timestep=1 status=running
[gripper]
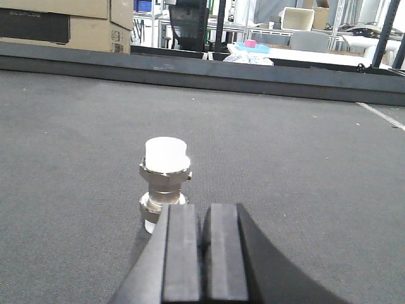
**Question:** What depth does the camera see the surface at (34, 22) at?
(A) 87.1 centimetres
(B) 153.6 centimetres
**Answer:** (A) 87.1 centimetres

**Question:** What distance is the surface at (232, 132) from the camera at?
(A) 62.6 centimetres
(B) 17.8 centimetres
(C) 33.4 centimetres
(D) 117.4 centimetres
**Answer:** (A) 62.6 centimetres

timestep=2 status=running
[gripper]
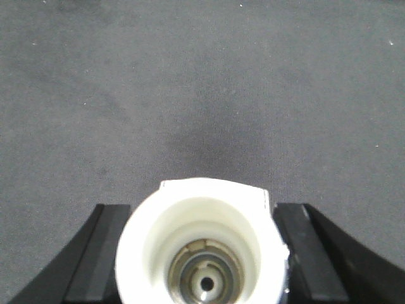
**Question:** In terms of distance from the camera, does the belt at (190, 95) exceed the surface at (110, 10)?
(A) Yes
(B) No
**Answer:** (B) No

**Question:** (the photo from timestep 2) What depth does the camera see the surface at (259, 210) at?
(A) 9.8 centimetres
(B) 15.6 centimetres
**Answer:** (A) 9.8 centimetres

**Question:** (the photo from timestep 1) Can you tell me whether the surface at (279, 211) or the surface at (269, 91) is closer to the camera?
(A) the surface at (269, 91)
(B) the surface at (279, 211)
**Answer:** (B) the surface at (279, 211)

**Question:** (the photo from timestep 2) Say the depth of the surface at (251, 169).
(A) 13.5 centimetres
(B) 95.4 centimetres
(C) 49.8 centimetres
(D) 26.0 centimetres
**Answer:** (C) 49.8 centimetres

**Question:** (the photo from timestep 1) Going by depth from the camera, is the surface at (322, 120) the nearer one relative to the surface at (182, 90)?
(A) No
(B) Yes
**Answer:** (B) Yes

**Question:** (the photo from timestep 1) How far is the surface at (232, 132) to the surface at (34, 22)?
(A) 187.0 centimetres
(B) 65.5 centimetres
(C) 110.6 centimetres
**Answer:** (B) 65.5 centimetres

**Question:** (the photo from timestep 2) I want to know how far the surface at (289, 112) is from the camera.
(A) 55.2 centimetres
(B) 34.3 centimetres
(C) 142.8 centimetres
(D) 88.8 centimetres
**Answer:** (A) 55.2 centimetres

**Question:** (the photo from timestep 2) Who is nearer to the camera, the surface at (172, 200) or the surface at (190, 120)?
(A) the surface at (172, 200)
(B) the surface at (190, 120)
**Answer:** (A) the surface at (172, 200)

